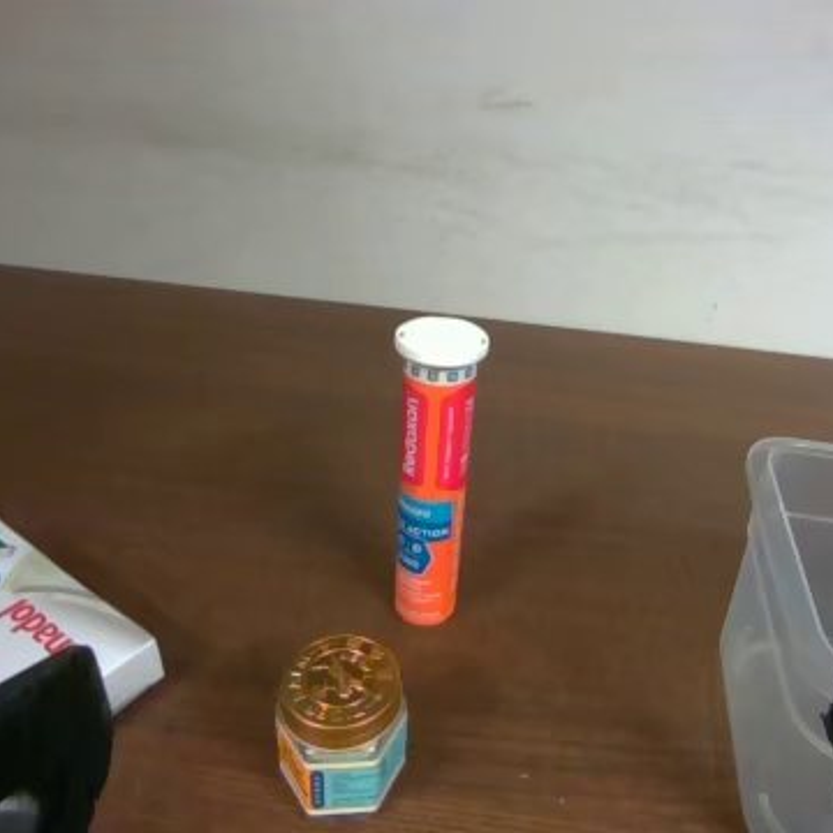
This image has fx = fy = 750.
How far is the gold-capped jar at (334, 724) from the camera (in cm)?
23.7
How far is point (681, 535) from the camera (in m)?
0.406
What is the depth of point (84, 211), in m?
0.626
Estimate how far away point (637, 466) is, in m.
0.462
